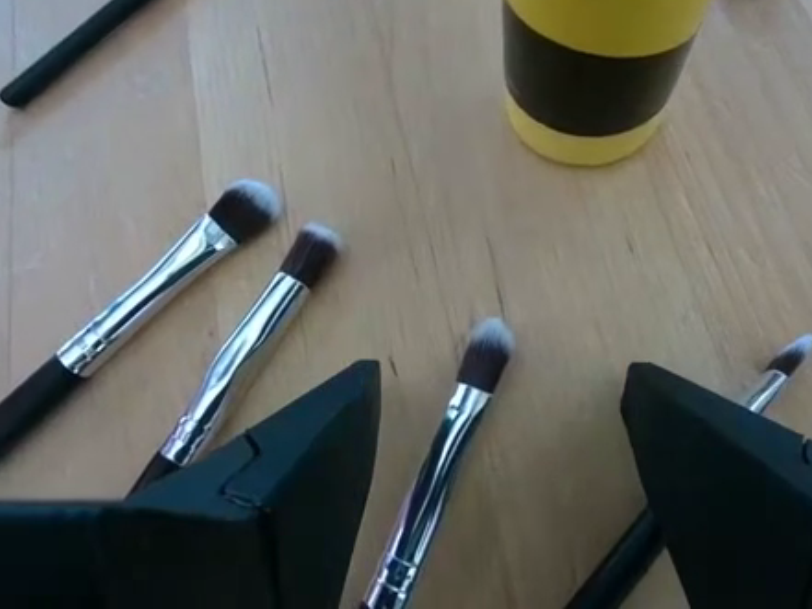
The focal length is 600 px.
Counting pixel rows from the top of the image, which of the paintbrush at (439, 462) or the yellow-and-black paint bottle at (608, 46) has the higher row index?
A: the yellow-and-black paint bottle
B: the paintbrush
B

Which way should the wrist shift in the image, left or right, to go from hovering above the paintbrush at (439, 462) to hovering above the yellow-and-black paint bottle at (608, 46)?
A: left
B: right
B

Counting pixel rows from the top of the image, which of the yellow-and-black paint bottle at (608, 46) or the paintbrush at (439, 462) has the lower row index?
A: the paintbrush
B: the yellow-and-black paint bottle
B

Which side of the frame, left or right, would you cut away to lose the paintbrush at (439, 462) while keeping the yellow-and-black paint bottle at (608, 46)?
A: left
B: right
A

